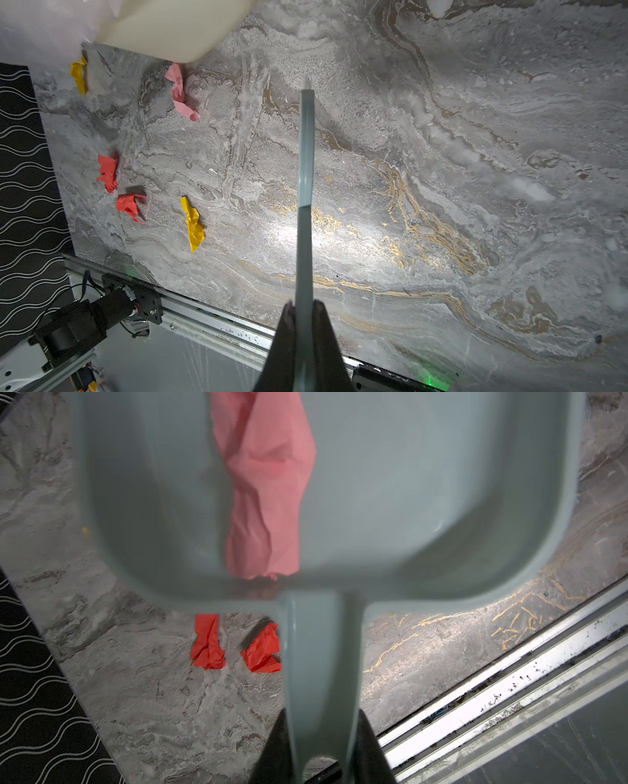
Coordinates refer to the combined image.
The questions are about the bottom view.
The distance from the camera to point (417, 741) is 33.4 centimeters.
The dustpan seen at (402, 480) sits 7.7 centimeters from the camera.
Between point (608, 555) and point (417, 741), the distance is 30.0 centimeters.
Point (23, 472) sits 43.8 centimeters from the camera.
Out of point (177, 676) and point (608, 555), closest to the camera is point (608, 555).
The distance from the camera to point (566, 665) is 29.5 centimeters.
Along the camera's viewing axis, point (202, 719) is 40.1 centimeters out.
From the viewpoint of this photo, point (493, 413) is 6.6 centimeters away.
